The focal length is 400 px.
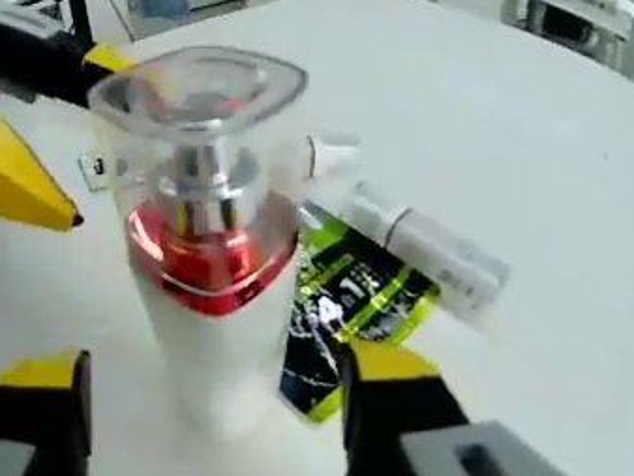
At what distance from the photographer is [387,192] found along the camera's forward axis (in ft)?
1.028

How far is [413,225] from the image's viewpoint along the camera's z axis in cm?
24.6

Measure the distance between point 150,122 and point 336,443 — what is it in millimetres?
172

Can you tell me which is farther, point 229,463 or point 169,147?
point 229,463

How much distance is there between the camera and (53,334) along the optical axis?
190 mm

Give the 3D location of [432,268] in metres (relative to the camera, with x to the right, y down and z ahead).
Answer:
(0.072, 0.021, 0.239)

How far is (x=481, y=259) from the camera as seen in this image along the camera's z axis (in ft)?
0.764

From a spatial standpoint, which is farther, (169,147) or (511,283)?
(511,283)

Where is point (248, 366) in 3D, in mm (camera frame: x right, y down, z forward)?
(-20, 41, 119)

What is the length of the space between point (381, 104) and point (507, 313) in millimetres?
275

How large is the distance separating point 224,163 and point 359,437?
0.226 ft

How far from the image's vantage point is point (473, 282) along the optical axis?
0.227 m

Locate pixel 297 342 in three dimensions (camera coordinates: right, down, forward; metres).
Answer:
(-0.009, 0.057, 0.210)

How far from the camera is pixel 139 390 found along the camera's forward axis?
17.9 cm

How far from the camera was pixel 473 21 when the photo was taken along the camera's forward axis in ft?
2.614

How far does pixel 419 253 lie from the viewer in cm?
24.2

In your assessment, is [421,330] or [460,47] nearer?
[421,330]

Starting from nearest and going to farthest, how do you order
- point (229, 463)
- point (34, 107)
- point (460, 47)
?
point (229, 463)
point (34, 107)
point (460, 47)

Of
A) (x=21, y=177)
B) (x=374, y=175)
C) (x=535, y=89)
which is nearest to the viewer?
(x=21, y=177)

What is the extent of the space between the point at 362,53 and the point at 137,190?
54.0 centimetres

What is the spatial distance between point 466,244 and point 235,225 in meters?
0.194

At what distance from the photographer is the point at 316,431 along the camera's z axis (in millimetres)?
180

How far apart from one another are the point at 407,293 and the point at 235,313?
168 mm
